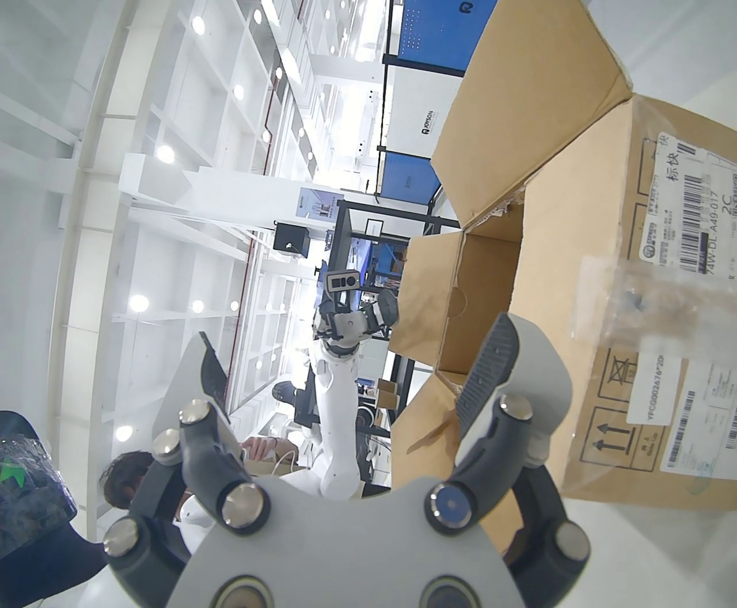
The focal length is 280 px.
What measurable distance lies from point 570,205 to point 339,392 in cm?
52.0

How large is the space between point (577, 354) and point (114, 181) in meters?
4.418

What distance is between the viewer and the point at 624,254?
137 mm

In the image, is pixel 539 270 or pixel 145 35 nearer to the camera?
pixel 539 270

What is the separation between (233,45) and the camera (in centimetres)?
383.8

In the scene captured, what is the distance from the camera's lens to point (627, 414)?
142 mm

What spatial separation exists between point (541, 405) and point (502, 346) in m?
0.019

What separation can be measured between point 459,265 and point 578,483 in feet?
1.079

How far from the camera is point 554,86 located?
0.175 metres

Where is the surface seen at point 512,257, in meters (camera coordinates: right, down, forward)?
(0.235, -0.076, 0.423)

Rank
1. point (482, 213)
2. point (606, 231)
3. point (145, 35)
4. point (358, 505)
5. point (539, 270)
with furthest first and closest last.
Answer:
1. point (145, 35)
2. point (482, 213)
3. point (539, 270)
4. point (606, 231)
5. point (358, 505)

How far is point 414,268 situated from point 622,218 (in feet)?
1.174

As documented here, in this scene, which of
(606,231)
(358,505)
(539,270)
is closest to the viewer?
(358,505)

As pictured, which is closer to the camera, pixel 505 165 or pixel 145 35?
pixel 505 165

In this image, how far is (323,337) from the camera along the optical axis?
47.6cm

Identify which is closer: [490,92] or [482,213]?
[490,92]

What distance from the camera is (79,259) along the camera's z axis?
3112mm

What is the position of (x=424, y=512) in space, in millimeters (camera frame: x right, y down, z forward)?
(13, 43, 58)

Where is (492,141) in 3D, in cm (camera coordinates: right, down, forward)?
(13.0, -16.4, 26.4)

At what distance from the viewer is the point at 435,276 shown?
18.22 inches

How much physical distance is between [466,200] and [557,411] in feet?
1.167

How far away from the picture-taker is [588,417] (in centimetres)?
14.3

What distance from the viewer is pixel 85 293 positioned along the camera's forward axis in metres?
3.132
